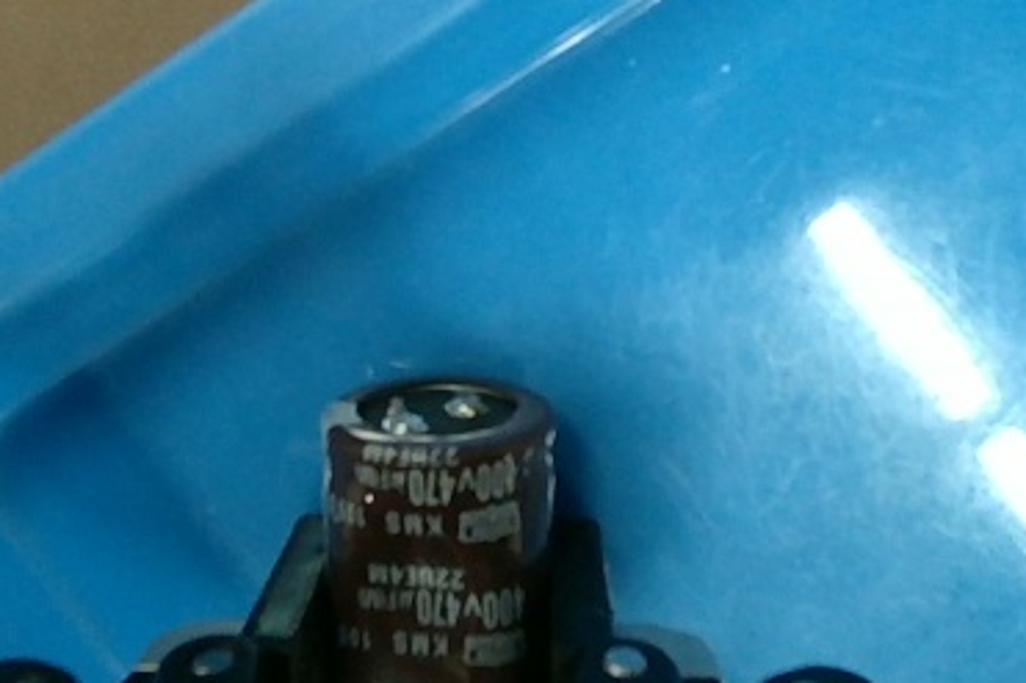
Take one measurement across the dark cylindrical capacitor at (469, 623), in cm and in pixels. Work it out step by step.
True size ≈ 2.6 cm
Edge pixels: (338, 623), (543, 623)
Apparent size = 543 − 338 = 205 px
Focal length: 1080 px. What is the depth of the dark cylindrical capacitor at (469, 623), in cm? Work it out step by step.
Depth = focal length × true size / apparent size = 1080 × 2.6 / 205 = 13.7 cm
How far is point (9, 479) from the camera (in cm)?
15.3
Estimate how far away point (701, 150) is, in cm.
14.7
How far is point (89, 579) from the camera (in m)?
0.156
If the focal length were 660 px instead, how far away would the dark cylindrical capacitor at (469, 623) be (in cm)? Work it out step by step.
Depth = focal length × true size / apparent size = 660 × 2.6 / 205 = 8.4 cm
